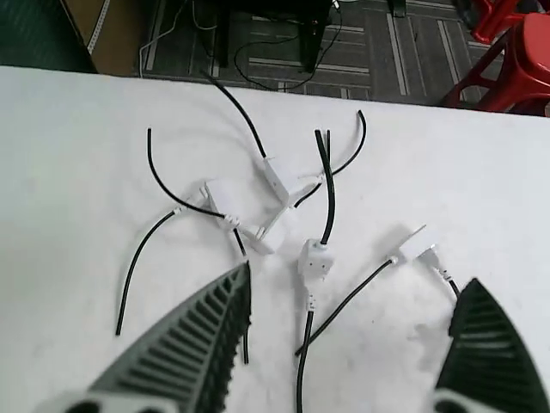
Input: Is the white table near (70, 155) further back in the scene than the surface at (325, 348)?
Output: Yep
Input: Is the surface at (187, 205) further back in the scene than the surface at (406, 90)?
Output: Nope
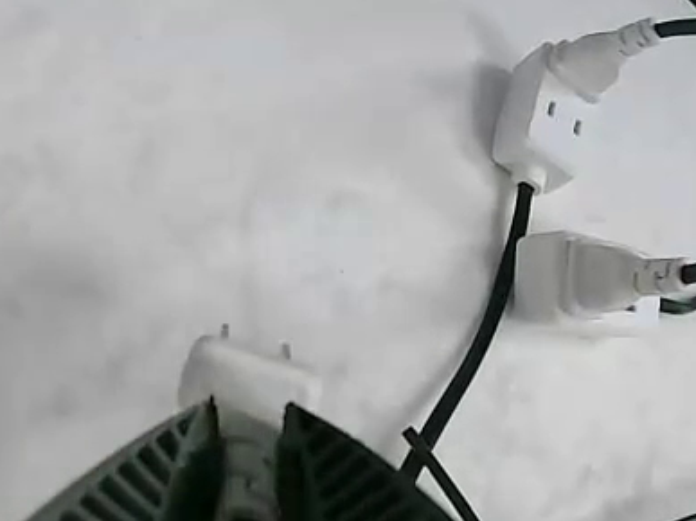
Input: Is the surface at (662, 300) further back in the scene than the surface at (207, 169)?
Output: Yep
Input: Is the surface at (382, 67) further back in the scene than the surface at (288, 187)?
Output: Yep
